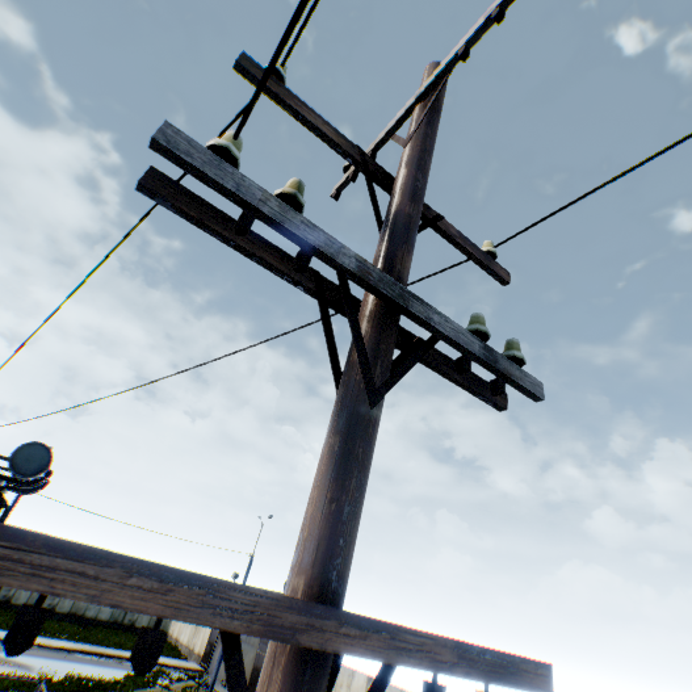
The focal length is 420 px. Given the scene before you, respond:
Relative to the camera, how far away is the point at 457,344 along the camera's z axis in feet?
7.19

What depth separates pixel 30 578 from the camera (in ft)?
3.28

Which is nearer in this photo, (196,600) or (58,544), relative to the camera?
(58,544)

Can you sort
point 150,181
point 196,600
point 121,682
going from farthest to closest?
point 121,682, point 150,181, point 196,600

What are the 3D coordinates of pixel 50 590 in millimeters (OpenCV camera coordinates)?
(-678, 561, 1011)

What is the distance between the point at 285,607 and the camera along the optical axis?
1278mm

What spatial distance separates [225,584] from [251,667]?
35.4 metres

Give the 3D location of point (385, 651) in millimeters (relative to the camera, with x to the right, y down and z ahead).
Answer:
(135, 1009, 1401)

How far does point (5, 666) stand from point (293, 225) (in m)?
32.0

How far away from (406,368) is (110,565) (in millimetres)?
1321

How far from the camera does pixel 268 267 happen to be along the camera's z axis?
79.9 inches

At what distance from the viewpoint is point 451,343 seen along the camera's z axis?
7.21ft

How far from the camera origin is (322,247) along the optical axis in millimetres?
1857

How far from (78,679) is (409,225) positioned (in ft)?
84.1

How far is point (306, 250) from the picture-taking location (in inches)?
72.4

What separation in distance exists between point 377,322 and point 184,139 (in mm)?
1090

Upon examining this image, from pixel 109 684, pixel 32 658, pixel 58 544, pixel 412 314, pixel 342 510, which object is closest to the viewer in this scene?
pixel 58 544

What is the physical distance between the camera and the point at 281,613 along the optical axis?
4.15ft

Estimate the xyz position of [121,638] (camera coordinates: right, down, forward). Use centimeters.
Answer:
(-1930, 2523, 3770)

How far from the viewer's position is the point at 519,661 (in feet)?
5.57

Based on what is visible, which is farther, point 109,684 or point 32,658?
point 32,658

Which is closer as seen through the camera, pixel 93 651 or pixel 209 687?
pixel 209 687

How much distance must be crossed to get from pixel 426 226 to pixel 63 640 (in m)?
42.7
